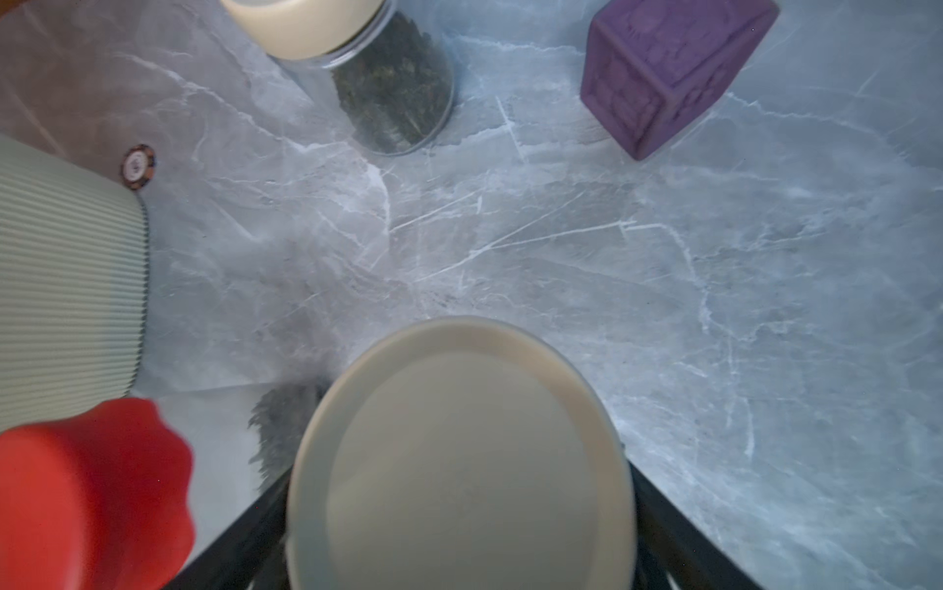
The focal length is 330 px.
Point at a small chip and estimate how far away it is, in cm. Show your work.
Location: (137, 165)
Edge pixels: (134, 190), (141, 144)
Span in the image = √((141 - 134)² + (190 - 144)²) = 47 px
Real span ≈ 4.1 cm
Depth = focal length × real span / span in the image = 330 × 4.1 / 47 = 28.8 cm
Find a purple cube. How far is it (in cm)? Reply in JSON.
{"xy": [674, 71], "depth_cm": 14.8}
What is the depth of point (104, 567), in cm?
9.5
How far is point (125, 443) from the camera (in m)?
0.11
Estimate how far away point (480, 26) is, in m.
0.23
